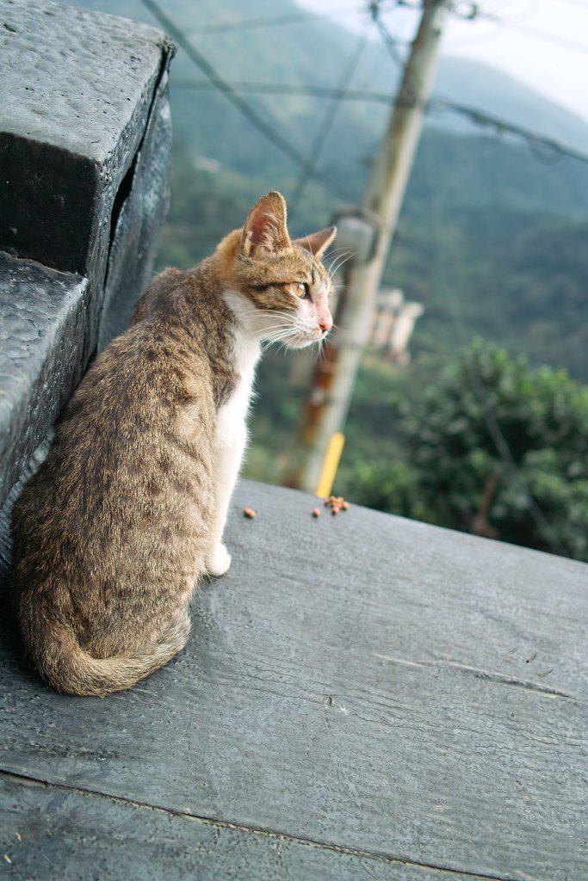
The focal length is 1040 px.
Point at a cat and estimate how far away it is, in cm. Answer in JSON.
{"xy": [156, 459], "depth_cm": 77.9}
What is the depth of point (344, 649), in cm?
85.6
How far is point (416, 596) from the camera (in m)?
0.948
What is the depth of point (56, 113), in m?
0.754
